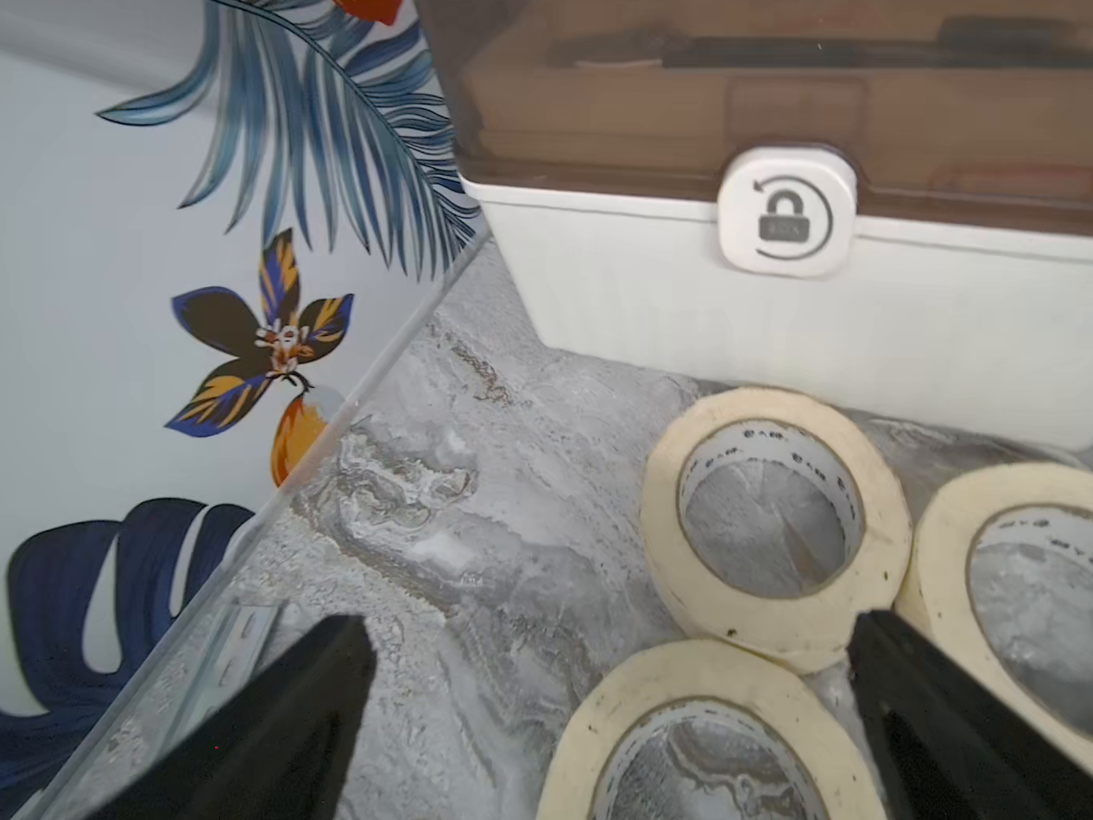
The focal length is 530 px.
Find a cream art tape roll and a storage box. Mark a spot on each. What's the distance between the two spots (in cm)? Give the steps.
Cream art tape roll: pixel (745, 423), depth ≈ 26.5 cm
Storage box: pixel (1087, 101), depth ≈ 16.0 cm
Difference across the image ≈ 13.0 cm
Depth difference = 26.5 - 16.0 = 10.5 cm
Total distance = sqrt(difference across the image^2 + depth difference^2) = sqrt(13.0^2 + 10.5^2) = 16.7 cm
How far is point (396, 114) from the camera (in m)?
0.412
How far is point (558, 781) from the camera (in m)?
0.183
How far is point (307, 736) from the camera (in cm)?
8.3
